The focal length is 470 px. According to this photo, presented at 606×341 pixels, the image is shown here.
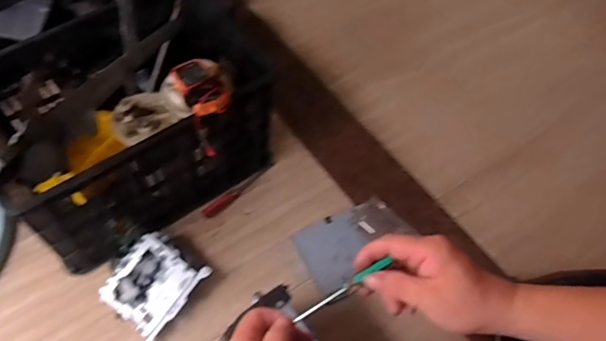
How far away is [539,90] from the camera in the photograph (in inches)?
59.02

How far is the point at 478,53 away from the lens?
1.529 meters

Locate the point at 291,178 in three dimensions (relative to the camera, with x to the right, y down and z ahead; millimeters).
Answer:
(-30, 18, 1053)

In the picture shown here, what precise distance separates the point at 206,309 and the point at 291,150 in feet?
1.345

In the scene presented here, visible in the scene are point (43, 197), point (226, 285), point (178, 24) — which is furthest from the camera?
point (178, 24)

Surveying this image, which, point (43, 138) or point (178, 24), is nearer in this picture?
point (43, 138)

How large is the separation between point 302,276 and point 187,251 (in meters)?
0.228

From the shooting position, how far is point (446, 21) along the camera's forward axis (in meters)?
1.508

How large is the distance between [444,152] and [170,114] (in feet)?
2.773

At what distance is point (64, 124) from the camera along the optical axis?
73.4cm

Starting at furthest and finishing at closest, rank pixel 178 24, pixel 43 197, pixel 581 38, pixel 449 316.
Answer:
1. pixel 581 38
2. pixel 178 24
3. pixel 43 197
4. pixel 449 316

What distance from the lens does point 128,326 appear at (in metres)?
0.815

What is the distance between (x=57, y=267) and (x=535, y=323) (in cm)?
82.8

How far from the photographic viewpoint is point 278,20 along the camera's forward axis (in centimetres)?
148.4

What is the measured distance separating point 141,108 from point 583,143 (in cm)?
121.7

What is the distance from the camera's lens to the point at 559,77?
1482mm

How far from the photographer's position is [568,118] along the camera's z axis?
4.660 feet

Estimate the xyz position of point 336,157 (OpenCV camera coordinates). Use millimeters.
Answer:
(68, -29, 1050)

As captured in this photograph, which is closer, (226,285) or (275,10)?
(226,285)

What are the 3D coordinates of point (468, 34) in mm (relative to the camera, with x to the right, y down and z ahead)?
(496, -414, 1518)

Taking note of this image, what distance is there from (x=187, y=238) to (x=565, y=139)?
1.079 meters

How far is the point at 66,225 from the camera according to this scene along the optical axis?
2.454ft
